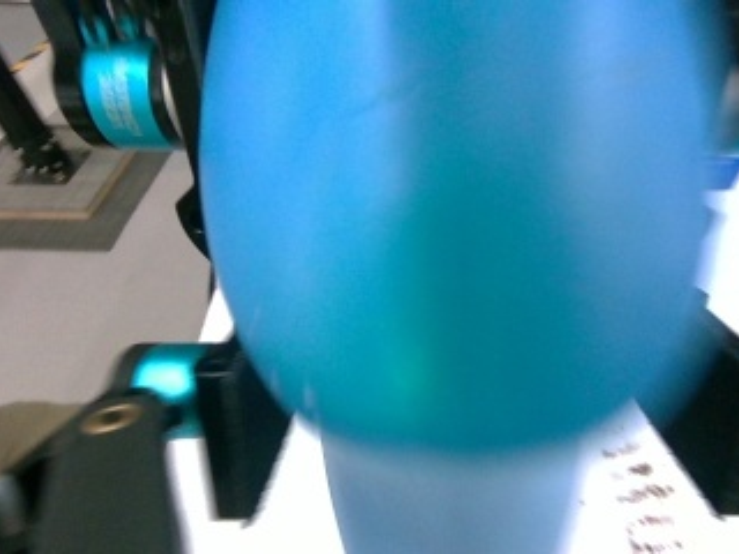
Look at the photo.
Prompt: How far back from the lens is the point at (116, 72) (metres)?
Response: Somewhere near 0.081 m.

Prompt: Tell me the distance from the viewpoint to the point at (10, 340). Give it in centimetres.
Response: Estimated at 113.3 cm.

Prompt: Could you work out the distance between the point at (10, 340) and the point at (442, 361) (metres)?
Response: Roughly 1.334 m.

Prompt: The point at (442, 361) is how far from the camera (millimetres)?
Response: Approximately 52 mm.

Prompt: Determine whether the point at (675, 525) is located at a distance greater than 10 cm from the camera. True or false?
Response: True

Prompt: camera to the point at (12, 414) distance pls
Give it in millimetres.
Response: 411 mm.

